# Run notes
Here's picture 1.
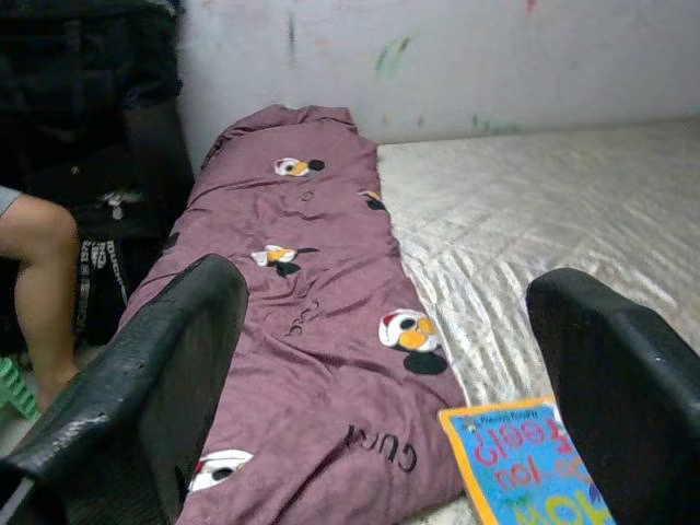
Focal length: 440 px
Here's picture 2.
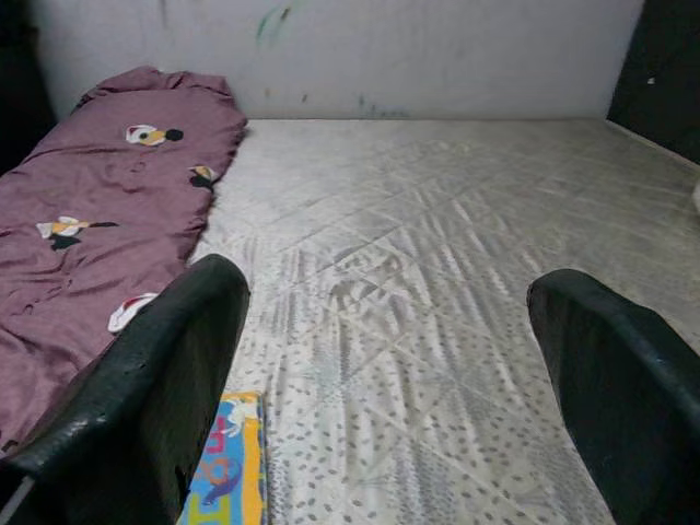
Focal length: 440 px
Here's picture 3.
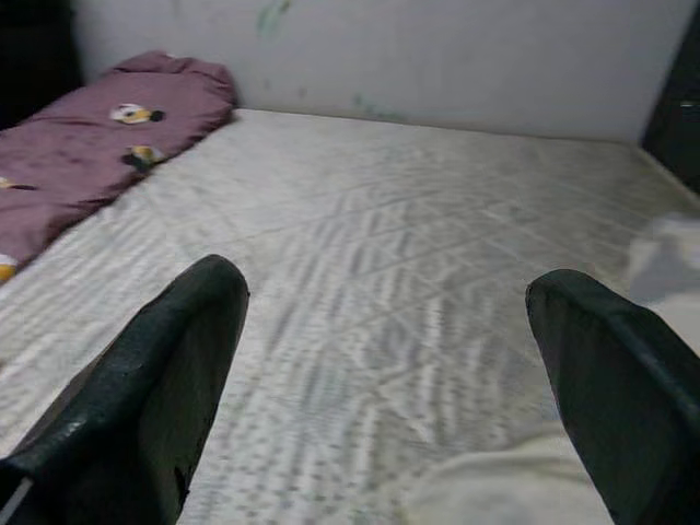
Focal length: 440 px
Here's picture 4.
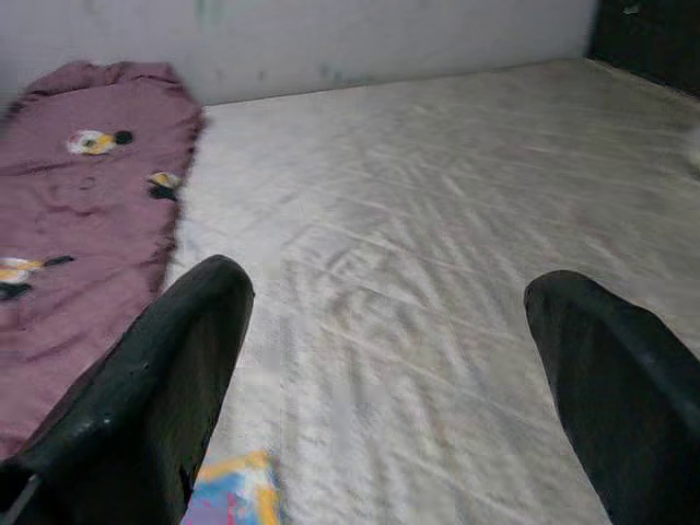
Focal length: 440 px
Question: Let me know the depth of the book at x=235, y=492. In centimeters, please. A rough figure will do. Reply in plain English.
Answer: Its depth is about 42 centimetres.

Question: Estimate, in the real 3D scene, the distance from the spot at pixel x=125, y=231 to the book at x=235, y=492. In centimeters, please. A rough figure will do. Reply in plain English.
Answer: They're about 51 centimetres apart.

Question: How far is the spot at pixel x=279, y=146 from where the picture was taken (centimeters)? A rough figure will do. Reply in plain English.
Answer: It's about 104 centimetres away.

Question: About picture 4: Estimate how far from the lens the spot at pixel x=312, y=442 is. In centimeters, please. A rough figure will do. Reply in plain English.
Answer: Looks like 46 centimetres.

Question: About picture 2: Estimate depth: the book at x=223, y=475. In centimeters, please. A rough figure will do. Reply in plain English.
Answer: 43 centimetres or so.

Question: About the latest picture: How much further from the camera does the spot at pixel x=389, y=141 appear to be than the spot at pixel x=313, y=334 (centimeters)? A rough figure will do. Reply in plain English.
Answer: Around 44 centimetres, I think.

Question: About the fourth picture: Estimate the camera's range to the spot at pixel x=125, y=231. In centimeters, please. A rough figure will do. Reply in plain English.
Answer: It's roughly 75 centimetres from the lens.

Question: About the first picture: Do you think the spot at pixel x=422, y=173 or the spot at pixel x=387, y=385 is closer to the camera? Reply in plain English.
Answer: The spot at pixel x=387, y=385 is closest.

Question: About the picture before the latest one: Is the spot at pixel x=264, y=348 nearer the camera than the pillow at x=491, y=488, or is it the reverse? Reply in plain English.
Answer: The pillow at x=491, y=488.

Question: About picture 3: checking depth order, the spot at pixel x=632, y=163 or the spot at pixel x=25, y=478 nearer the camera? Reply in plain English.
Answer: I'd say the spot at pixel x=25, y=478.

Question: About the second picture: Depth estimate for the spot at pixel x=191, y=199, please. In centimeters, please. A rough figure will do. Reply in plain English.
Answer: Close to 87 centimetres.

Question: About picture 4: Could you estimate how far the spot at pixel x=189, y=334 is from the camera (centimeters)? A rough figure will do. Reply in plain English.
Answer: Its depth is about 7 centimetres.

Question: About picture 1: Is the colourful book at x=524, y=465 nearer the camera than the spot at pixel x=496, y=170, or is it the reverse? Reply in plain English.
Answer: The colourful book at x=524, y=465, it seems.

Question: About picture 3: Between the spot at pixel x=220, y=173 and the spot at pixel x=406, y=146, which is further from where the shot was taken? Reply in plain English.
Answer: The spot at pixel x=406, y=146 is farther.

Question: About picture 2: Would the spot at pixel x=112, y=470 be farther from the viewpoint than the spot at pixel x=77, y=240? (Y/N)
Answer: N

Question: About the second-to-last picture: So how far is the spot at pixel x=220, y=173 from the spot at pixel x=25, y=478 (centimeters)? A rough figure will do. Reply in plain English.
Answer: The distance is about 102 centimetres.

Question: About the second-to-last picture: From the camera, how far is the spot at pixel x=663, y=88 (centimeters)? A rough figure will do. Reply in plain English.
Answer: That's 118 centimetres.

